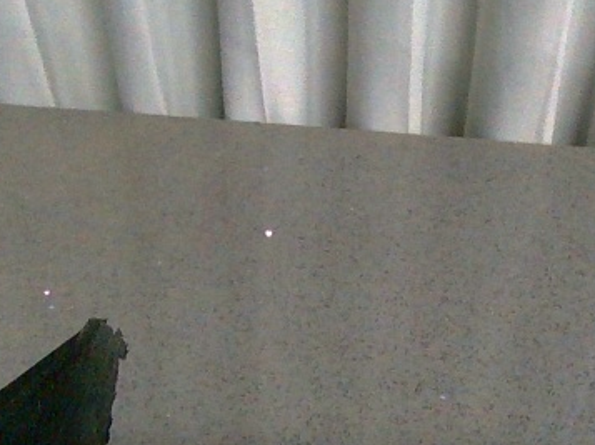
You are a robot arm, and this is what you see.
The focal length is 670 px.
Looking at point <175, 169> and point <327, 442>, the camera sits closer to point <327, 442>.
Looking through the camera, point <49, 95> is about 755 mm away.
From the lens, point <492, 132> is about 687 mm away.
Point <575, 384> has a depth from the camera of 406 mm.
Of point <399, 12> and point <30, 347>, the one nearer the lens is point <30, 347>.
